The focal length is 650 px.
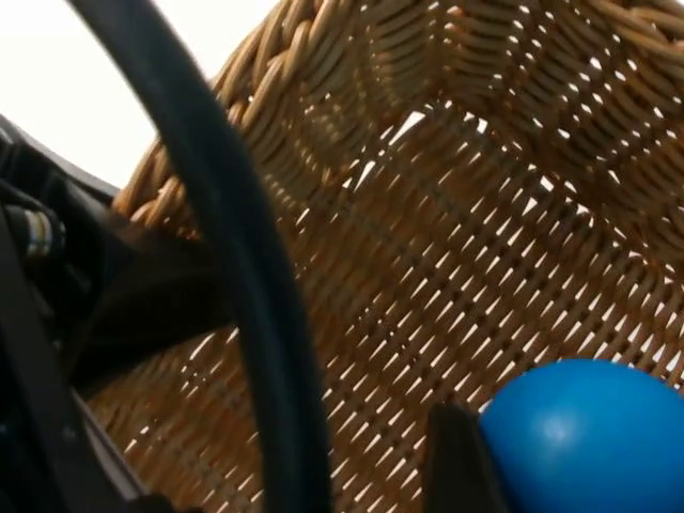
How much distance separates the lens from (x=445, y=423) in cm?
10.7

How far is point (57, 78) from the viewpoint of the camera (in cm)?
35.7

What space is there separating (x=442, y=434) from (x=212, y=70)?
0.301 metres

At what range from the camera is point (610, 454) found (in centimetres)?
10.0

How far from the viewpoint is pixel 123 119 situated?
353mm

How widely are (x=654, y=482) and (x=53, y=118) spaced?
1.131ft

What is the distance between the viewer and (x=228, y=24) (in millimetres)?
362

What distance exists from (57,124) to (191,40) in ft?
0.281

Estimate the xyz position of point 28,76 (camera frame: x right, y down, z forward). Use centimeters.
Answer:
(-17.0, -10.8, 35.8)

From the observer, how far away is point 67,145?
0.351 metres

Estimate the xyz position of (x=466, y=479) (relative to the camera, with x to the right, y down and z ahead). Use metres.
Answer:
(0.017, 0.028, 0.089)

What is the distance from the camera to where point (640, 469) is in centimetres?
9.9

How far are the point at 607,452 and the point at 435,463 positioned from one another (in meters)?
0.027

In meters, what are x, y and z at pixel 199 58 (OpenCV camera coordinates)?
(-0.077, -0.119, 0.358)

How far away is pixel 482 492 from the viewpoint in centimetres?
8.6

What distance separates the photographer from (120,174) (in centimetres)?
34.4
